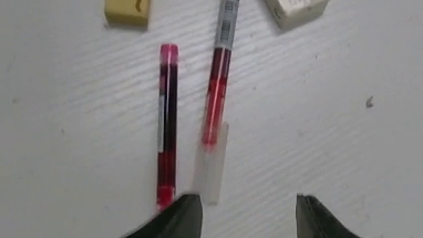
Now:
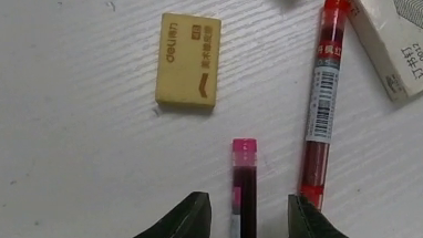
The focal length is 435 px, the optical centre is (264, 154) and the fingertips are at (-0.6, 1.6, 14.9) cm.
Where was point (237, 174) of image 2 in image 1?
[163, 68]
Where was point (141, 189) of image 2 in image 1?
[93, 80]
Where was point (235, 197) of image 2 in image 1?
[161, 84]
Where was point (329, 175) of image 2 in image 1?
[231, 73]
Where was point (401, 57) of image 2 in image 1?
out of view
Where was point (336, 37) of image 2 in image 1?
out of view
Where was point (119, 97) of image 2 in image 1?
[78, 15]
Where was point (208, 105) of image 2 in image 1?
[143, 19]
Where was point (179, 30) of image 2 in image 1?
out of view
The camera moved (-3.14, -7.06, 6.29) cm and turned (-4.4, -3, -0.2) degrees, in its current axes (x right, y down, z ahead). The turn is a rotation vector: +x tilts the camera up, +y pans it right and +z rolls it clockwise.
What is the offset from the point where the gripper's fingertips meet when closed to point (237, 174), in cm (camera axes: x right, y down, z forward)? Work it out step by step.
Match in image 1: (163, 68)
Lens distortion: small
Corrected for the turn = (163, 68) rotated by (4.4, 3, 0.2) degrees = (185, 33)
Disparity in y = 33 - 174 = -141 px
Pixels from centre = 33 - 154 = -121 px
Depth = (focal length * move down - pixels from centre * move ahead) / disparity = (435 * (-7.06) - (-121) * 6.29) / (-141) = (-3071.1 - (-761.09)) / (-141) = -2310.01 / (-141) = 16.4 cm
Right of the camera = (x - centre x) * depth / focal length = (237 - 264) * 16.4 / 435 = -1.0 cm
Down from the camera = (y - centre y) * depth / focal length = (174 - 154) * 16.4 / 435 = 0.8 cm
From the fingertips = (right, down, depth) - fingertips = (-1.0, 0.8, 16.4) - (-0.6, 1.6, 14.9) = (-0.4, -0.8, 1.5) cm
Is that point where the fingertips would close? no
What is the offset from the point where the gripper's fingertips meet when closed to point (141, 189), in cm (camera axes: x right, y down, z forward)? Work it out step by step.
Match in image 1: (93, 80)
Lens distortion: small
Corrected for the turn = (93, 80) rotated by (4.4, 3, 0.2) degrees = (117, 46)
Disparity in y = 46 - 189 = -143 px
Pixels from centre = 46 - 154 = -108 px
Depth = (focal length * move down - pixels from centre * move ahead) / disparity = (435 * (-7.06) - (-108) * 6.29) / (-143) = (-3071.1 - (-679.32)) / (-143) = -2391.78 / (-143) = 16.7 cm
Right of the camera = (x - centre x) * depth / focal length = (141 - 264) * 16.7 / 435 = -4.7 cm
Down from the camera = (y - centre y) * depth / focal length = (189 - 154) * 16.7 / 435 = 1.3 cm
From the fingertips = (right, down, depth) - fingertips = (-4.7, 1.3, 16.7) - (-0.6, 1.6, 14.9) = (-4.1, -0.3, 1.8) cm
Is that point where the fingertips would close? maybe
